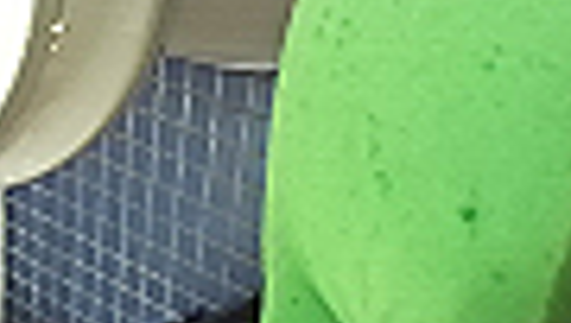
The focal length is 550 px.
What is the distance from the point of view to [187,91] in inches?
31.28

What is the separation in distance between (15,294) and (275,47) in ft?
2.751

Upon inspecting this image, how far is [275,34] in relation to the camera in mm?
614

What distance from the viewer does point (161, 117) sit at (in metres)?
0.833

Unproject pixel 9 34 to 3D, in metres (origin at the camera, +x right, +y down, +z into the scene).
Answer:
(-0.116, -0.054, 0.253)

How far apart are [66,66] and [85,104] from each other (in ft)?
0.087

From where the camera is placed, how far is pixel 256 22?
0.586m

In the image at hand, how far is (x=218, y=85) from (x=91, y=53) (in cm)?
48.8

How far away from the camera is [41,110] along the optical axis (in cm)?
28.9

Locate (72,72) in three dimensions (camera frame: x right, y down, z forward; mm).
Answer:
(-100, -42, 279)

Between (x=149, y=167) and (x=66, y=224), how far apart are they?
0.826ft

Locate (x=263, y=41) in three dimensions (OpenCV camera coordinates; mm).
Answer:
(-22, -132, 615)

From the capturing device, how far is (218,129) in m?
0.777

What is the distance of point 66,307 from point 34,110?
88.4 centimetres

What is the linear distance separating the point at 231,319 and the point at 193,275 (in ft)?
0.981

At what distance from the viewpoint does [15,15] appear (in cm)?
24.8

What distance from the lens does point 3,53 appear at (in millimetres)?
258

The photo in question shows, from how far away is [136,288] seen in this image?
95.0cm
